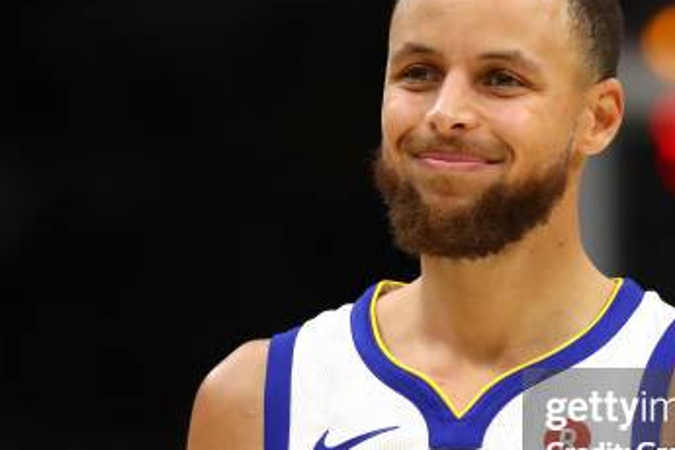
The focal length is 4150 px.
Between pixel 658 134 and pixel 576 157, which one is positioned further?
pixel 658 134

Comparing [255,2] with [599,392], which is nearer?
[599,392]

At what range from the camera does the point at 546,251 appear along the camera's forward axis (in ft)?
23.2

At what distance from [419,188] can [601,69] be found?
45cm

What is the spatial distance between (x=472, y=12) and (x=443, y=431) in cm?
70

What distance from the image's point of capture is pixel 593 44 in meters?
7.01

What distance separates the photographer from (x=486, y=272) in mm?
7074

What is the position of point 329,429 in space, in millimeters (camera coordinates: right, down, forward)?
(-13, 346, 7016)

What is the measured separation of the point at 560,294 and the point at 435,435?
0.38m

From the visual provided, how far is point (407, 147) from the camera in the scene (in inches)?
270

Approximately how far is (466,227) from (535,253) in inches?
9.4

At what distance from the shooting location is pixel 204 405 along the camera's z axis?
7.24m

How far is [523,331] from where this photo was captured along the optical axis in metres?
7.11

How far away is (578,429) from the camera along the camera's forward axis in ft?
22.3

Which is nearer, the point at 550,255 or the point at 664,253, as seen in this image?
the point at 550,255

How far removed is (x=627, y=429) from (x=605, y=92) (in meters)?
0.64

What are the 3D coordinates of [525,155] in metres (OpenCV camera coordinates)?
(0.31, -0.11, 6.81)

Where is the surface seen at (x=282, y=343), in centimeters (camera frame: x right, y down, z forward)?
(-10, 21, 729)

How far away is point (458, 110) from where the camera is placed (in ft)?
22.0

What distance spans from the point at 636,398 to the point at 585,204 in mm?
15215

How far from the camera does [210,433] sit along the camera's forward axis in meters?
7.19
